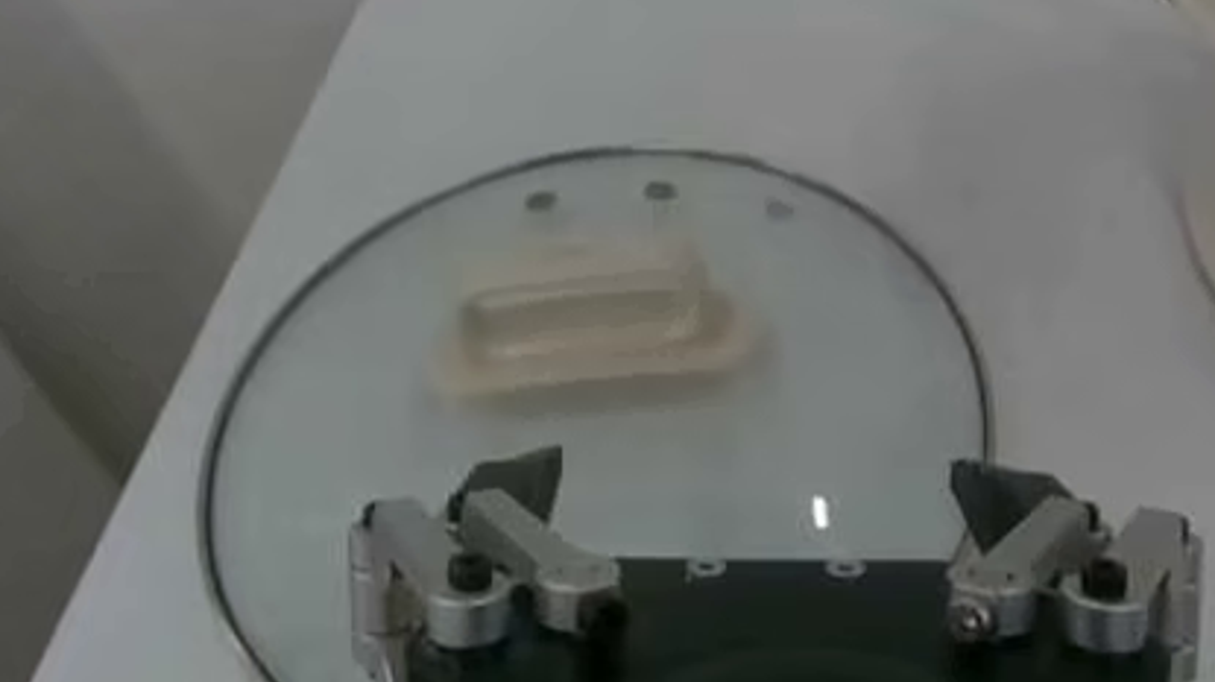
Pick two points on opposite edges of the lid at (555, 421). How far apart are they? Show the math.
Physical size ≈ 28.4 cm
Opposite edges: (204, 544), (940, 288)
Size in the image = √((940 - 204)² + (544 - 288)²) = 779 px
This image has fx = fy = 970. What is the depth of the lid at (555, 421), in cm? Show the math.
Depth = focal length · physical size / size in the image = 970 · 28.4 / 779 = 35.4 cm
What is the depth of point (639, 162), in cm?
45.7
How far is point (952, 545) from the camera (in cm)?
30.6
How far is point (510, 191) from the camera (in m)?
0.444
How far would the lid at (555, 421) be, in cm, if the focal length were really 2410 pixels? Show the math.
Depth = focal length · physical size / size in the image = 2410 · 28.4 / 779 = 87.9 cm
